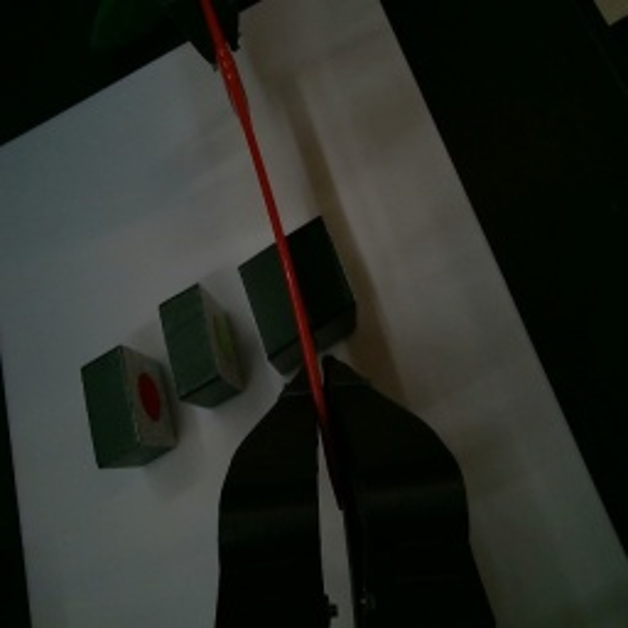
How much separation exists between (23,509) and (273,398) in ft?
0.443

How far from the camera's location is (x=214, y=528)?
173mm

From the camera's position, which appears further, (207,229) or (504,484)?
(207,229)

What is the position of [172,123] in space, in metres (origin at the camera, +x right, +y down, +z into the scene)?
(-0.087, -0.088, 0.230)

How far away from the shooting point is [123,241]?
216mm

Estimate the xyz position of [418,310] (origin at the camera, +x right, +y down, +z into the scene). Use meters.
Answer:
(0.049, -0.002, 0.182)

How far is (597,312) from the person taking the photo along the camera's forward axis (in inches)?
6.71

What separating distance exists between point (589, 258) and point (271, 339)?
152mm

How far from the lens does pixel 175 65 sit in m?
0.240

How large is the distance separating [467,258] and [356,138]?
0.253 feet

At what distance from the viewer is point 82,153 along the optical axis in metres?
0.236

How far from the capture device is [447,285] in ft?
0.600

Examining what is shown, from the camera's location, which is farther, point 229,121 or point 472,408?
point 229,121

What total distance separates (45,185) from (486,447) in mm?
275

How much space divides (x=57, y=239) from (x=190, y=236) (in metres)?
0.086

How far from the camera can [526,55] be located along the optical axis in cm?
20.6

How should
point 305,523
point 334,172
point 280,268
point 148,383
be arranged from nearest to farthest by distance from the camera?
1. point 305,523
2. point 280,268
3. point 148,383
4. point 334,172

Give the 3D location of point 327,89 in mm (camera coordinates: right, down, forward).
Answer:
(7, -98, 219)

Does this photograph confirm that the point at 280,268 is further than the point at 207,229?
No

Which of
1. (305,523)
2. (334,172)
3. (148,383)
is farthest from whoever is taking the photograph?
(334,172)

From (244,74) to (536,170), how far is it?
170 millimetres

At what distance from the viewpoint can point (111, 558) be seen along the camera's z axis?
178 millimetres

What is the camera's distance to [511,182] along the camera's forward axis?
0.626 ft
